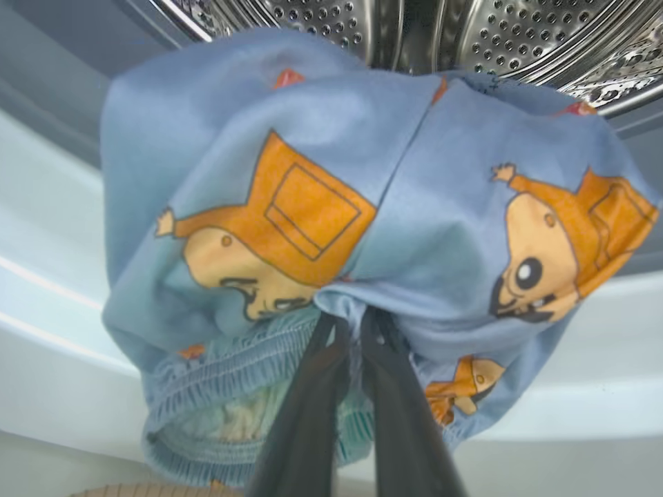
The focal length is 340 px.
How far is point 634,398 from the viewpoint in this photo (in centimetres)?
11.9

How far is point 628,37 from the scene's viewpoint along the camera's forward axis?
0.282 metres

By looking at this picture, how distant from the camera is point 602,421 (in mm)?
125

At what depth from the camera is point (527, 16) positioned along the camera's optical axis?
12.62 inches

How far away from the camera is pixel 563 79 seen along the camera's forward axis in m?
0.330

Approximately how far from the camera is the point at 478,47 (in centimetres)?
34.5

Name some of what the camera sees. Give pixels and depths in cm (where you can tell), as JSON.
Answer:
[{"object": "blue garment", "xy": [407, 193]}, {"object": "drum", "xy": [531, 34], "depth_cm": 33.1}]

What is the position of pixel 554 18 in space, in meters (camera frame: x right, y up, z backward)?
(0.230, 0.239, -0.316)

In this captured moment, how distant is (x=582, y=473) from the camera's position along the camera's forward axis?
0.497 ft

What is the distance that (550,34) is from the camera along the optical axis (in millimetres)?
326
